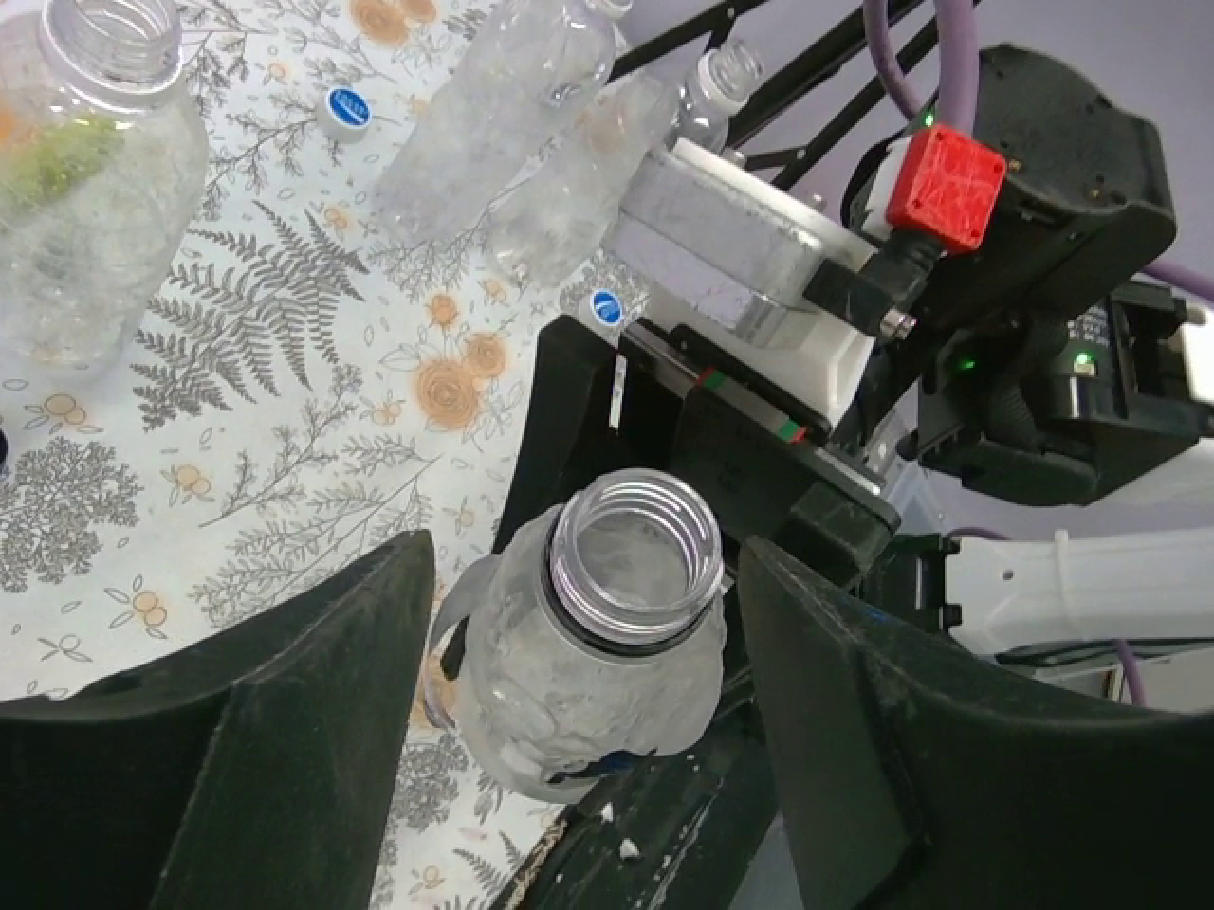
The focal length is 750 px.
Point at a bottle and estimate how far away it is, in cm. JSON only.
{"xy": [537, 61], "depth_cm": 34.6}
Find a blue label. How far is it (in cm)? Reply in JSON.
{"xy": [348, 105], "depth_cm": 44.5}
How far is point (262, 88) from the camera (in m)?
0.429
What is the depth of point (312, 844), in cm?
8.8
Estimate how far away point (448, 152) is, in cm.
40.0
